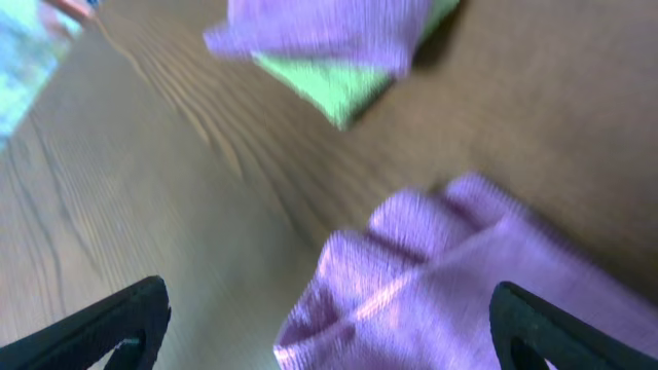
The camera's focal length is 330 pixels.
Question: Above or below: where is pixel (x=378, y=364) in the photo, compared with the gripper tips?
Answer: In the photo, pixel (x=378, y=364) is below the gripper tips.

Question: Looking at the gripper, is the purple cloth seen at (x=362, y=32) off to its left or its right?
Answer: Right for the purple cloth seen at (x=362, y=32).

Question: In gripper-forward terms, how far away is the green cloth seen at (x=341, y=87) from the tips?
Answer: 6.5 inches from the fingertips.

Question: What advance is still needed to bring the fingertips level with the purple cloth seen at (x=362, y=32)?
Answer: About 5.5 inches along the axis.

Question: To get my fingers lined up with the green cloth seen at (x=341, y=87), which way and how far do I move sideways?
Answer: Approximately 0.4 inches right.

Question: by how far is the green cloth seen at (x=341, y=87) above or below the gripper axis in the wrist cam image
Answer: Offset is 1.4 inches up.

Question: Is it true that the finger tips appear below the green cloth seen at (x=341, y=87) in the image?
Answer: Yes.

